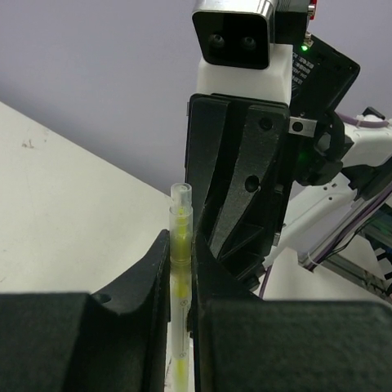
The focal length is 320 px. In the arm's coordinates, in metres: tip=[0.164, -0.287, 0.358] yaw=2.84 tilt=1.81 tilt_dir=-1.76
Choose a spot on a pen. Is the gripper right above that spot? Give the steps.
Pen: pixel (180, 214)
Going straight down, the gripper lands at: (179, 251)
Offset right in the picture ≈ -0.008 m
Offset up in the picture ≈ 0.005 m
Picture right, in the arm's axes = (cos(yaw), sin(yaw)) = (cos(2.84), sin(2.84)) = (-0.955, 0.297)
Picture up, in the arm's axes = (-sin(yaw), cos(yaw)) = (-0.297, -0.955)
Move = offset right × picture right + offset up × picture up = -0.008 × (-0.955, 0.297) + 0.005 × (-0.297, -0.955) = (0.006, -0.007) m
Goal = tip + move = (0.164, -0.287) + (0.006, -0.007) = (0.170, -0.294) m
Length of the move = √(0.006² + (-0.007)²) = 0.009 m
Lined up (within 0.02 m)? 0.009 < 0.02, so yes
